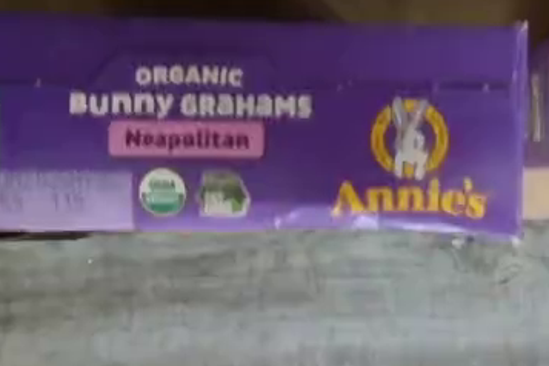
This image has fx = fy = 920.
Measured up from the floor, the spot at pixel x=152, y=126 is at 11 in.
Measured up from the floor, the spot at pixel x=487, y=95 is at 11 in.
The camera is 18 in above the floor.
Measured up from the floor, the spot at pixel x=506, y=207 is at 11 in.
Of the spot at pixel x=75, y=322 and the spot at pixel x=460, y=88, the spot at pixel x=75, y=322 is lower.
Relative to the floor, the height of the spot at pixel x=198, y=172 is 11 in.
